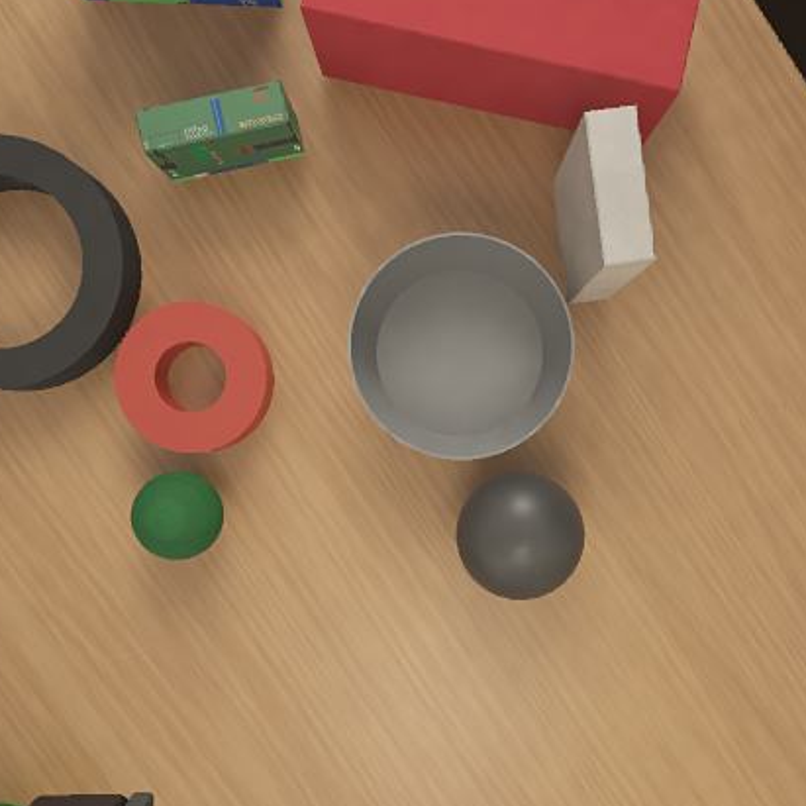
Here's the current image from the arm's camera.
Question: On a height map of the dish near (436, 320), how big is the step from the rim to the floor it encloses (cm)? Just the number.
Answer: 3

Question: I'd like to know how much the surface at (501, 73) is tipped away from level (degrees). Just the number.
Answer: 90

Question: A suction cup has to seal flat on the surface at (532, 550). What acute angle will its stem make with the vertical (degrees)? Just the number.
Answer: 8

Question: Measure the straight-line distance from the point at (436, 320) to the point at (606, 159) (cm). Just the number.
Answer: 12

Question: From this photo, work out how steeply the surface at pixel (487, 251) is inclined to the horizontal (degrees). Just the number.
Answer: 75

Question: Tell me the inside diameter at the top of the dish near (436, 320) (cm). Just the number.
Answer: 9

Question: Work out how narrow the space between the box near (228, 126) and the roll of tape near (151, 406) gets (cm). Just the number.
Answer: 6

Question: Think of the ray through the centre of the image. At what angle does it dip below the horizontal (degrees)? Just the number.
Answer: 87

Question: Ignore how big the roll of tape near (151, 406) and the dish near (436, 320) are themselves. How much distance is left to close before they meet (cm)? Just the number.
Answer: 4

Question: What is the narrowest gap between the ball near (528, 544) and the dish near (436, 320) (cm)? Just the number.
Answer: 1

